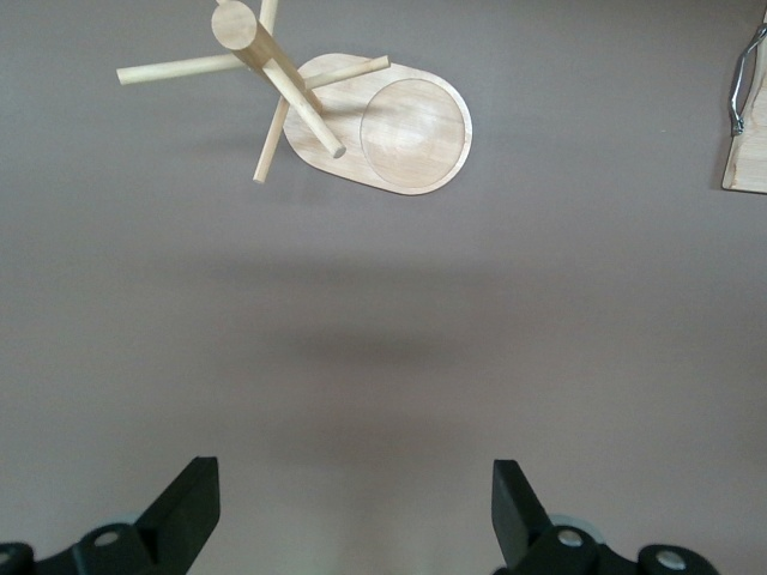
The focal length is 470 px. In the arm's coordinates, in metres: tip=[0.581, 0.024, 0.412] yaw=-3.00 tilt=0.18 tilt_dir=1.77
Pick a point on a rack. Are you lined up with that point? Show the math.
Rack: pixel (400, 126)
Where the gripper would land: (374, 253)
Gap right in the image: about 0.034 m
Gap up in the image: about 0.147 m
Image right, in the arm's axes = (cos(yaw), sin(yaw)) = (cos(-3.00), sin(-3.00)) = (-0.990, -0.141)
Image up, in the arm's axes = (-sin(yaw), cos(yaw)) = (0.141, -0.990)
Move = gap right * image right + gap up * image up = 0.034 * (-0.990, -0.141) + 0.147 * (0.141, -0.990) = (-0.013, -0.150) m
Target = tip + move = (0.581, 0.024) + (-0.013, -0.150) = (0.568, -0.126) m
Length of the move = sqrt((-0.013)^2 + (-0.150)^2) = 0.151 m
Lined up (within 0.02 m)? 0.151 >= 0.02, so no
